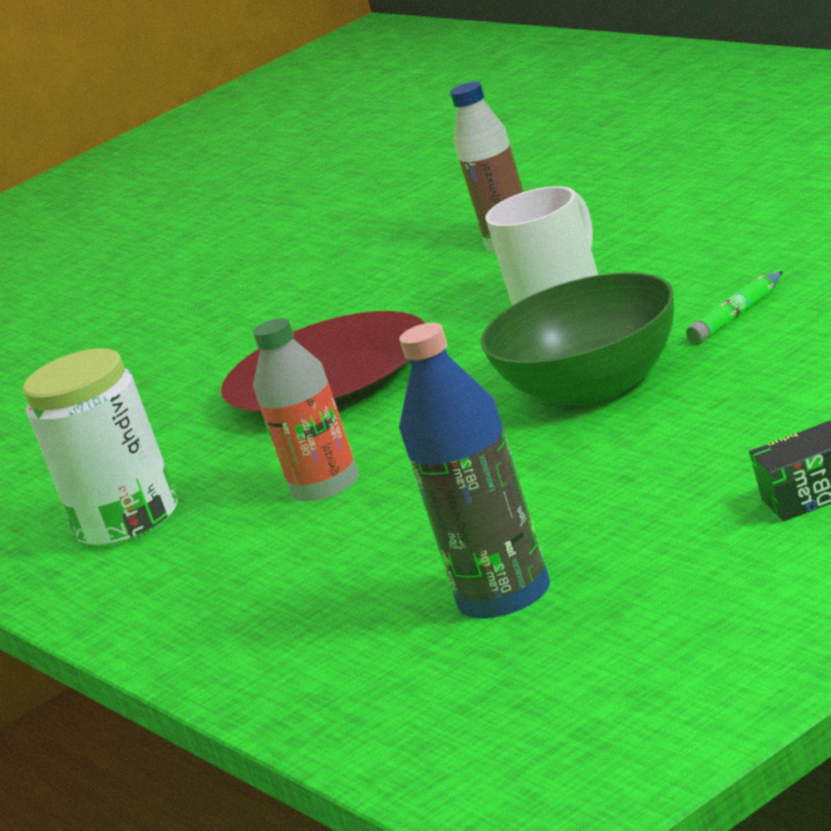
How far does the bottle at (468, 483) lie from the point of view of this shot?

Approx. 1.79 meters

the depth at the bowl at (579, 330)?

Approx. 2.19 meters

I want to know how far the marker at (732, 307) is from the spot at pixel (469, 450).

Approx. 0.46 meters

Report the depth value at the marker at (732, 307).

Approx. 2.17 meters

